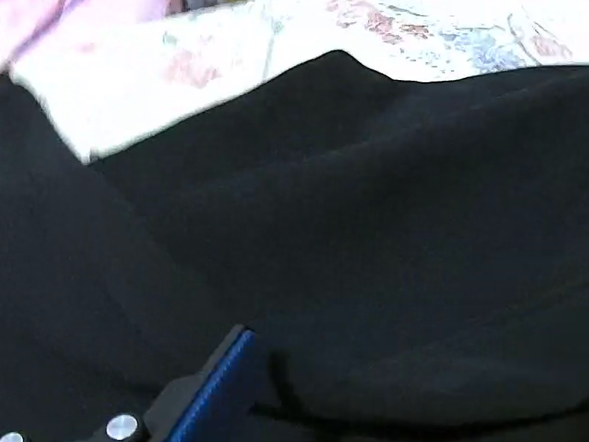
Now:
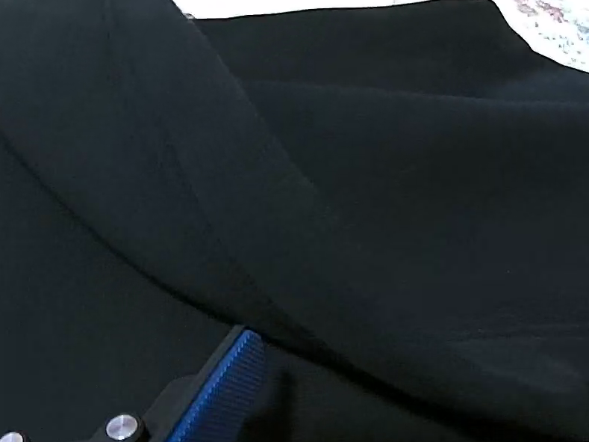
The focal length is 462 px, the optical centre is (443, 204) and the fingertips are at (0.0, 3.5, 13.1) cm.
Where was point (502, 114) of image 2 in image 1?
[378, 151]
